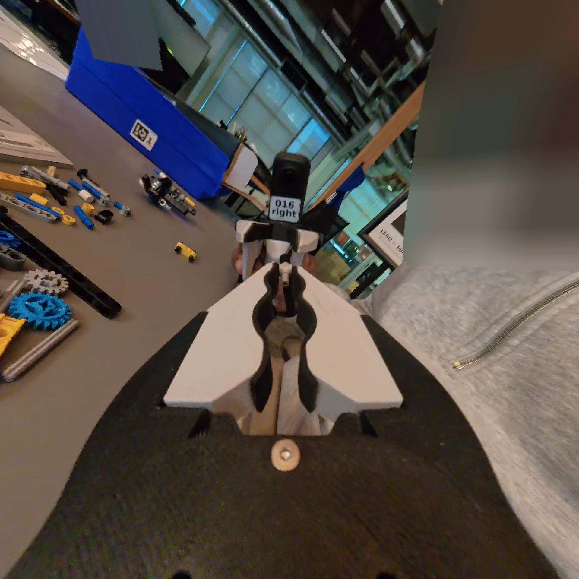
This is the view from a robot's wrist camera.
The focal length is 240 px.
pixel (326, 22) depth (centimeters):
343.8
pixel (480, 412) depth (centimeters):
16.9
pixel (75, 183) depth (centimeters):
21.8
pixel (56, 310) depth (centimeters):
12.1
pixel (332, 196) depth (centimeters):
268.3
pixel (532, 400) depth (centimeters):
15.5
